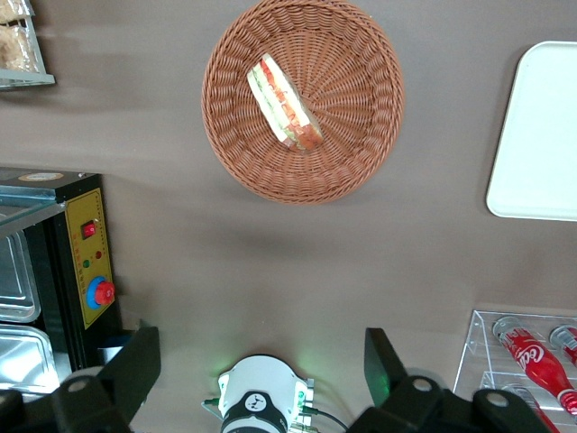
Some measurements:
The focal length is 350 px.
- Distance from camera to the basket at 361,135: does it exceed 800 mm? True or false?
= False.
- Check whether the distance from the camera to the spot at pixel 86,72 is below 200 mm. True or false?
= False.
- how far is it the basket at 361,135 to the spot at pixel 83,136
Use mm. A rough figure will do. Number only.
= 473
- what is distance of the spot at pixel 451,285 to the camera
Use mm. A rough figure will do. Number only.
= 645
- What's the distance from my viewpoint to the spot at pixel 83,136? Use mm. A rough figure will do. Number only.
= 602
- I'd like the distance from the camera to the spot at pixel 158,382. Use mm. A rough figure will do. Number only.
= 776
- I'm trying to tell which is farther from the camera, the spot at pixel 545,233 or the spot at pixel 310,366.
= spot at pixel 310,366
- How far apart, point to point, are the spot at pixel 285,382 and the spot at pixel 451,285? Use mm. A rough figure will do. Number only.
= 365
